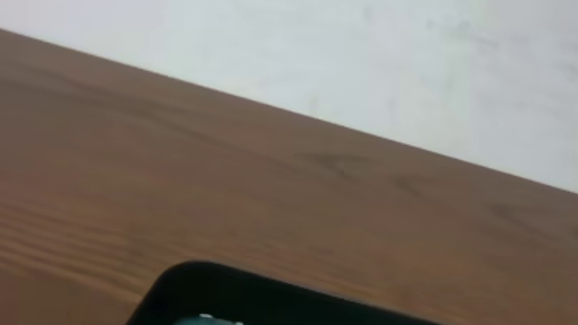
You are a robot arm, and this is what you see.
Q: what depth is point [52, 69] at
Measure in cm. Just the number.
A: 59.9
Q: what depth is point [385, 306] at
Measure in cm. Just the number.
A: 35.4
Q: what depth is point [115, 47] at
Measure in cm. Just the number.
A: 64.8
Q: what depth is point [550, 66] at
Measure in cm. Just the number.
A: 54.3
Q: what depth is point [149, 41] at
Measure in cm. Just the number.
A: 63.5
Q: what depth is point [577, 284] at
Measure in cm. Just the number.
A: 41.9
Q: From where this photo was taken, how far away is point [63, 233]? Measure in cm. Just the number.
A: 36.6
